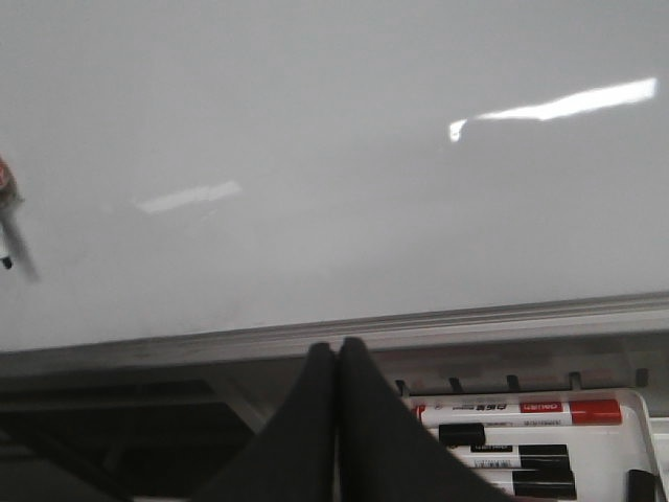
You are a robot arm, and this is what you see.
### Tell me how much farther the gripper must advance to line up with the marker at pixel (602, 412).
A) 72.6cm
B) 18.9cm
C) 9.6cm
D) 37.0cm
B

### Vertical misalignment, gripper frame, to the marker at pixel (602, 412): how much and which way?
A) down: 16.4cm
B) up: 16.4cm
A

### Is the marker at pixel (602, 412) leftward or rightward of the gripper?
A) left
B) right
B

